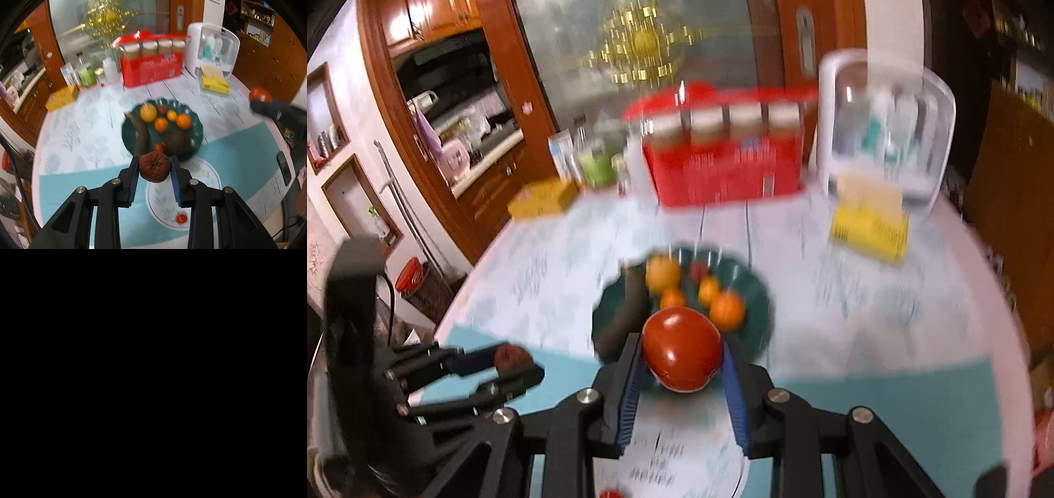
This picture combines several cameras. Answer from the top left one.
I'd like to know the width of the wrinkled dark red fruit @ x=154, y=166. 30 millimeters
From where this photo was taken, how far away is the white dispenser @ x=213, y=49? 447 millimeters
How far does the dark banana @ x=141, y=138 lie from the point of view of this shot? 309 millimeters
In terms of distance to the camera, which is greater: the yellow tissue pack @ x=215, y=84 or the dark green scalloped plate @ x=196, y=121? the yellow tissue pack
